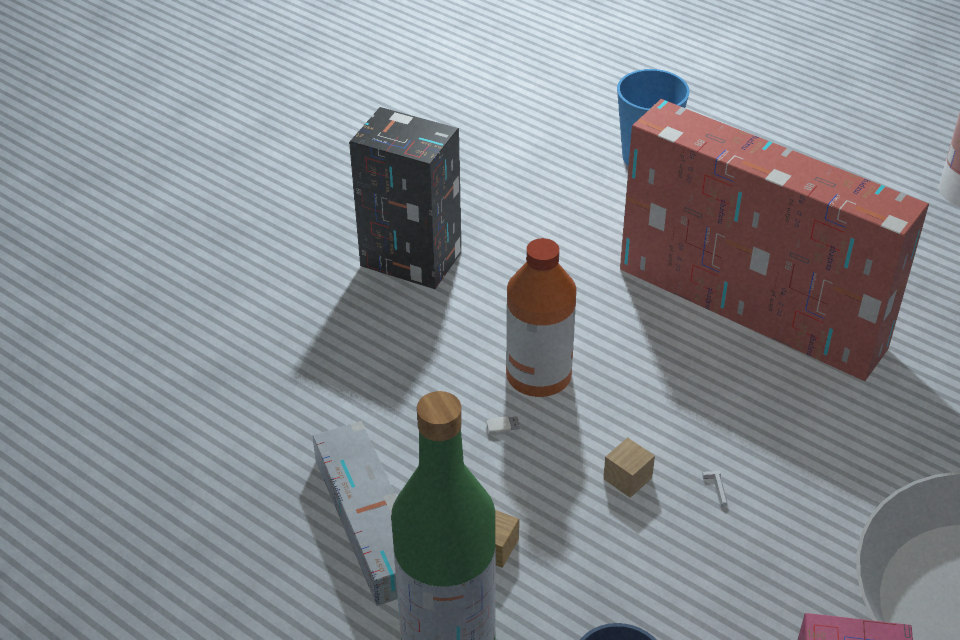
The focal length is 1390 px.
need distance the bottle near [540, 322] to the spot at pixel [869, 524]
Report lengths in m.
0.3 m
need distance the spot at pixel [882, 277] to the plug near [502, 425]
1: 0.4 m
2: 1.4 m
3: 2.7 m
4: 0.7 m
1
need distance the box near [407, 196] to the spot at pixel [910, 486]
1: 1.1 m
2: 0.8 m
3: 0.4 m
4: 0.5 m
4
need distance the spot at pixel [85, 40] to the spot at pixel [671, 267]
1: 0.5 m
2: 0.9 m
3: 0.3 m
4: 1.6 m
2
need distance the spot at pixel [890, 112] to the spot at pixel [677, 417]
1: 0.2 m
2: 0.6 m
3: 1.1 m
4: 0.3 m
2
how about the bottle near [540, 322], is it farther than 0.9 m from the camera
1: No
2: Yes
2
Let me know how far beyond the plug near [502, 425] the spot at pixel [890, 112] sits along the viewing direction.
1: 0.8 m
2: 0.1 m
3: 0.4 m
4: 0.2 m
3
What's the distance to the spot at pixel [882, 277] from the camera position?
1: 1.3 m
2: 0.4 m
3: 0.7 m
1
